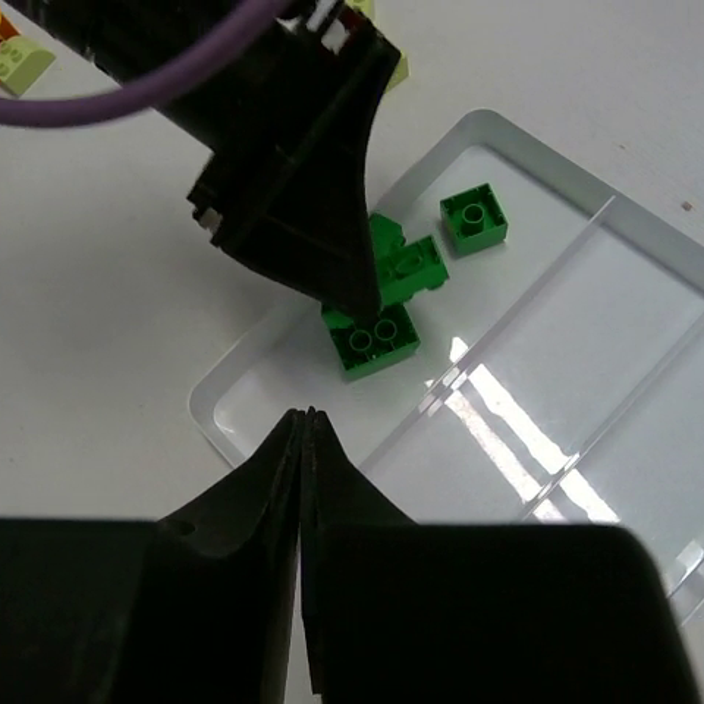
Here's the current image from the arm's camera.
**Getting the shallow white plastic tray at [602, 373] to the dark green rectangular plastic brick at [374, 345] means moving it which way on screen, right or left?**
left

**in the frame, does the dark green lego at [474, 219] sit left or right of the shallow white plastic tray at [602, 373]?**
left

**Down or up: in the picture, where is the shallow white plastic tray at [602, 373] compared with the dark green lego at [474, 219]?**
down

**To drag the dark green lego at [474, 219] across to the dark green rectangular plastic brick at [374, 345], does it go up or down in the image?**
down

